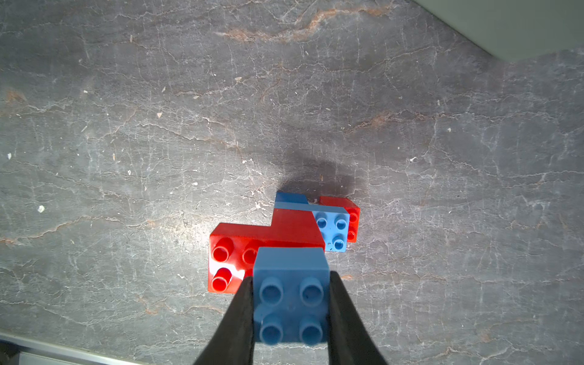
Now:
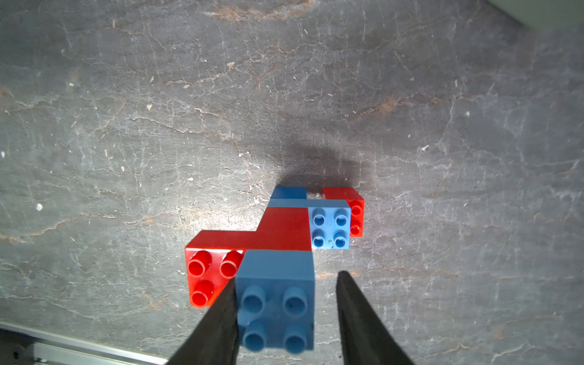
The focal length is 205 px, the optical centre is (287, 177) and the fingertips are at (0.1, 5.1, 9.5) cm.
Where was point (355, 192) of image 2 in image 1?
[349, 200]
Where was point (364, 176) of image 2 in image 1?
[358, 184]
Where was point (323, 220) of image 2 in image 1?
[325, 223]
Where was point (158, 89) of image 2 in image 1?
[169, 98]
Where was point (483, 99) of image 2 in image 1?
[462, 117]
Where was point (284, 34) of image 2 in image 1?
[287, 54]
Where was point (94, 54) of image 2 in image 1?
[110, 65]
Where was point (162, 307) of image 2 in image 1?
[159, 312]
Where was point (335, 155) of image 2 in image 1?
[332, 164]
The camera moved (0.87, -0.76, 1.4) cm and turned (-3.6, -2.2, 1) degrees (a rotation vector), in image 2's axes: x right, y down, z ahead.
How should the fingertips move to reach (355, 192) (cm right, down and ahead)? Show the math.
Same point in image 1: (349, 200)
Lens distortion: small
Without the rotation = (349, 200) rotated by (3.6, 2.2, -1) degrees = (358, 186)
Disparity in y = 186 - 192 = -6 px, too small to triangulate
Depth by eye ≈ 19.8 cm
Right of the camera = (x - centre x) · depth / focal length = (355 - 287) · 19.8 / 205 = 6.6 cm
Down from the camera = (y - centre y) · depth / focal length = (192 - 177) · 19.8 / 205 = 1.4 cm
From the fingertips = (right, down, depth) - fingertips = (6.6, 1.4, 19.8) - (0.1, 5.1, 9.5) = (6.5, -3.7, 10.3) cm
If I closed now, would that point be between the fingertips? no
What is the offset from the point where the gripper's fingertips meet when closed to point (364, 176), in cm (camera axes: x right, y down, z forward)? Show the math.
Same point in image 1: (358, 184)
Lens distortion: small
Without the rotation = (358, 184) rotated by (3.6, 2.2, -1) degrees = (367, 170)
Disparity in y = 170 - 176 = -6 px, too small to triangulate
Depth by eye ≈ 20.9 cm
Right of the camera = (x - centre x) · depth / focal length = (364 - 287) · 20.9 / 205 = 7.9 cm
Down from the camera = (y - centre y) · depth / focal length = (176 - 177) · 20.9 / 205 = -0.1 cm
From the fingertips = (right, down, depth) - fingertips = (7.9, -0.1, 20.9) - (0.1, 5.1, 9.5) = (7.8, -5.2, 11.4) cm
If I closed now, would that point be between the fingertips? no
